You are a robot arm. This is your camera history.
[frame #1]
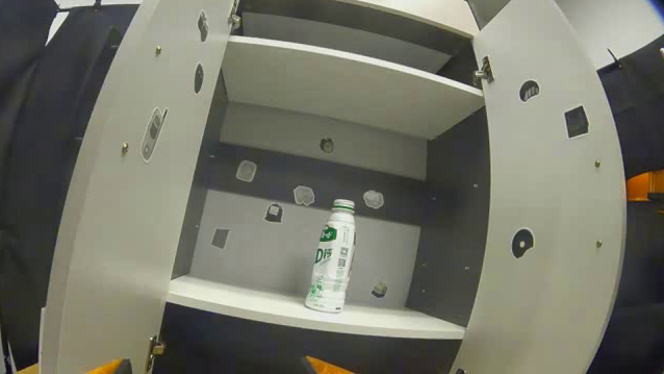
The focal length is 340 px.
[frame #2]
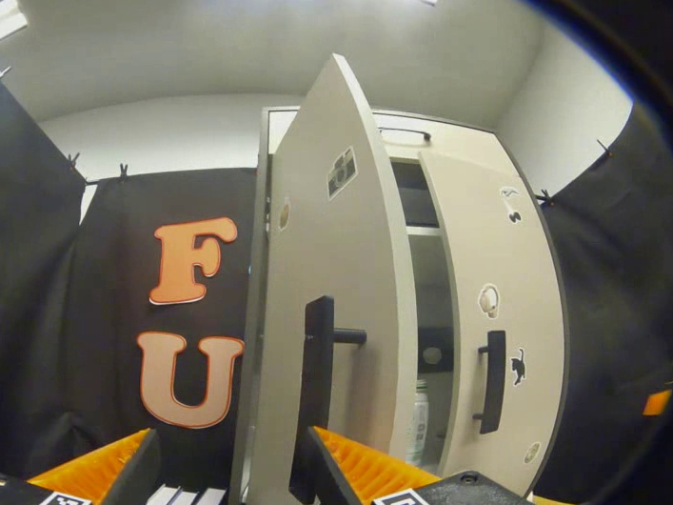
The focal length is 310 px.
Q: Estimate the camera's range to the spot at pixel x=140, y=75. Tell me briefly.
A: It's about 120.2 cm away.
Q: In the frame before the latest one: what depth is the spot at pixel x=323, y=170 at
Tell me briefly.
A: Looks like 76.6 cm.
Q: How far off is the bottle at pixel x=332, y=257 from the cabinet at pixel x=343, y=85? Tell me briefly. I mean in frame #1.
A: The distance is about 36.4 cm.
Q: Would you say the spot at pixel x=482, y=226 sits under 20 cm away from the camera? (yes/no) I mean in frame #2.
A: no
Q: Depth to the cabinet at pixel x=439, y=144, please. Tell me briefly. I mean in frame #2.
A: The camera is 54.4 cm from the cabinet at pixel x=439, y=144.
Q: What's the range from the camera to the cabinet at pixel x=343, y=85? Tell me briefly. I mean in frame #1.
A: It's 63.0 cm away.
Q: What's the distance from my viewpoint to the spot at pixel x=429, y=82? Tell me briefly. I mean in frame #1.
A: Somewhere near 57.6 cm.
